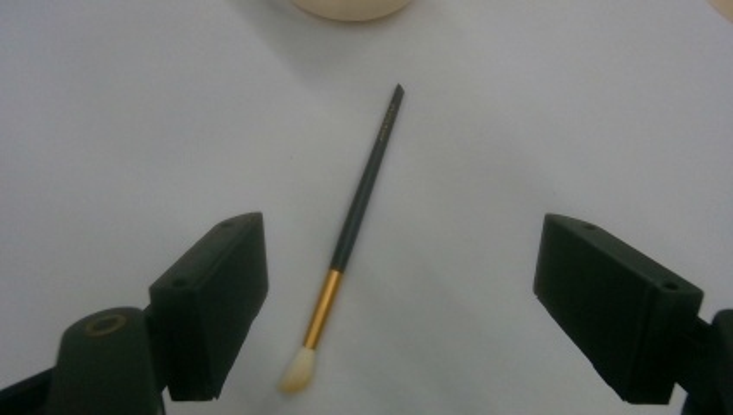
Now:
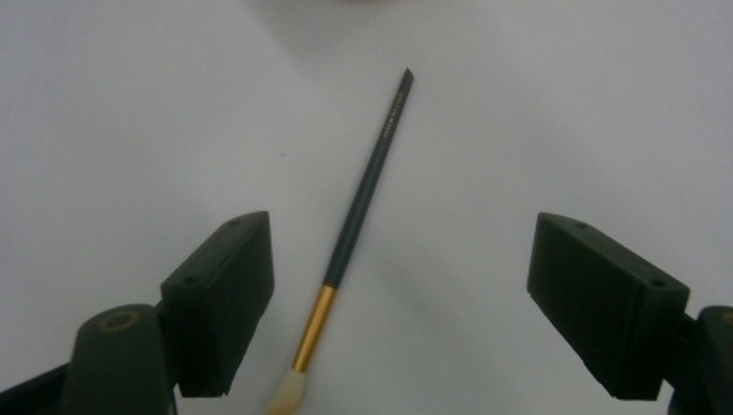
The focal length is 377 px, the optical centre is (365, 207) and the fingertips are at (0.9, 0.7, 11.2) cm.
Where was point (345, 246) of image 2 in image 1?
[348, 237]
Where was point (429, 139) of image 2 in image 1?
[420, 144]
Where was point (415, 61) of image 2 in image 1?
[406, 78]
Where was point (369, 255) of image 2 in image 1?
[370, 245]
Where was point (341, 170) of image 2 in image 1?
[342, 172]
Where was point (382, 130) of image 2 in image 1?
[377, 137]
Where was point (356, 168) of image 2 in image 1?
[356, 170]
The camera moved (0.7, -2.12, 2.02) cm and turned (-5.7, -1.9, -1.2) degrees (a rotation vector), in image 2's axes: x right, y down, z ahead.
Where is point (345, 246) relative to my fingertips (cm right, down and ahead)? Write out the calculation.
In image 1: (348, 237)
Lens distortion: small
Without the rotation = (348, 237) rotated by (5.7, 1.9, 1.2) degrees = (360, 199)
Parallax in y = 199 - 246 = -47 px
Pixels from centre = 199 - 207 = -8 px
Depth = (focal length · move down - pixels from centre · move ahead) / parallax = (377 · (-2.12) - (-8) · 2.02) / (-47) = (-799.24 - (-16.16)) / (-47) = -783.08 / (-47) = 16.7 cm
Right of the camera = (x - centre x) · depth / focal length = (345 - 365) · 16.7 / 377 = -0.9 cm
Down from the camera = (y - centre y) · depth / focal length = (246 - 207) · 16.7 / 377 = 1.7 cm
From the fingertips = (right, down, depth) - fingertips = (-0.9, 1.7, 16.7) - (0.9, 0.7, 11.2) = (-1.8, 1.0, 5.5) cm
Between the fingers? no
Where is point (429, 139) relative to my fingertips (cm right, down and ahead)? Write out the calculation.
In image 1: (420, 144)
Lens distortion: small
Without the rotation = (420, 144) rotated by (5.7, 1.9, 1.2) degrees = (436, 106)
Parallax in y = 106 - 139 = -33 px
Pixels from centre = 106 - 207 = -101 px
Depth = (focal length · move down - pixels from centre · move ahead) / parallax = (377 · (-2.12) - (-101) · 2.02) / (-33) = (-799.24 - (-204.02)) / (-33) = -595.22 / (-33) = 18.0 cm
Right of the camera = (x - centre x) · depth / focal length = (429 - 365) · 18.0 / 377 = 3.1 cm
Down from the camera = (y - centre y) · depth / focal length = (139 - 207) · 18.0 / 377 = -3.2 cm
From the fingertips = (right, down, depth) - fingertips = (3.1, -3.2, 18.0) - (0.9, 0.7, 11.2) = (2.2, -3.9, 6.8) cm
Between the fingers? no
